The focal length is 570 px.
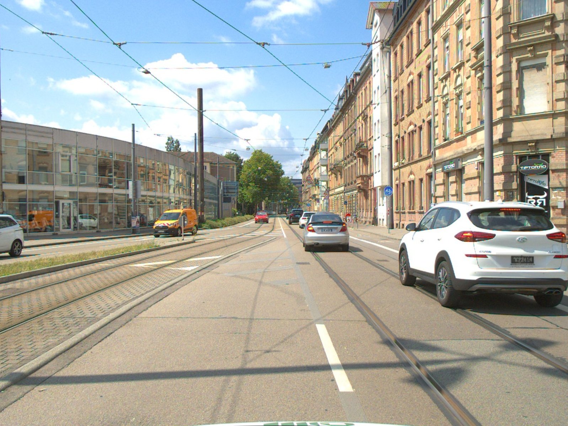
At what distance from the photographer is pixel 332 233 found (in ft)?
69.2

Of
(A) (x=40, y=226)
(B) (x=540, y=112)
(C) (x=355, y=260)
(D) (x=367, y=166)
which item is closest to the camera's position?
(C) (x=355, y=260)

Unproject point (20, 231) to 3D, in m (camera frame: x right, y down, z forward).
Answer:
(-10.80, 0.71, 23.42)

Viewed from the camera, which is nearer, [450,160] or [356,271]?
[356,271]

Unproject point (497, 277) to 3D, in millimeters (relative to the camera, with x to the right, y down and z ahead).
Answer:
(3042, 879, 8194)

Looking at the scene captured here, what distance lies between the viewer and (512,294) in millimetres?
8494

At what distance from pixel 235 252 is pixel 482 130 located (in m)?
13.1

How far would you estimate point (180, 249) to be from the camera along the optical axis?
22.8 m

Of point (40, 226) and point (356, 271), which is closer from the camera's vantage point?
point (356, 271)

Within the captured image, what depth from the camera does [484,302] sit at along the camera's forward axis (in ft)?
30.2

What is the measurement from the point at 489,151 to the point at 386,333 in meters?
18.0

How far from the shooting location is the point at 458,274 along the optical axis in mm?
8663

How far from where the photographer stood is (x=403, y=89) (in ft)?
138

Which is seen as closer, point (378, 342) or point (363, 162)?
point (378, 342)

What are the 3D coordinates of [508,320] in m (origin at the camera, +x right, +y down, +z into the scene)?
(3.11, 1.42, 7.98)

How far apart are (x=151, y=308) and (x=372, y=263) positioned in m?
8.67

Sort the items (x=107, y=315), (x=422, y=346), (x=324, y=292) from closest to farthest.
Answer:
(x=422, y=346), (x=107, y=315), (x=324, y=292)

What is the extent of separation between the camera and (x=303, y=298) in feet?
32.5

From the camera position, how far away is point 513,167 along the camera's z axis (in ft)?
76.9

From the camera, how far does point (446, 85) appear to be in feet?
104

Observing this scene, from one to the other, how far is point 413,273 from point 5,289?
814cm

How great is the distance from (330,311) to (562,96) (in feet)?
58.0

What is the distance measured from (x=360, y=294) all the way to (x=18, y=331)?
568 cm
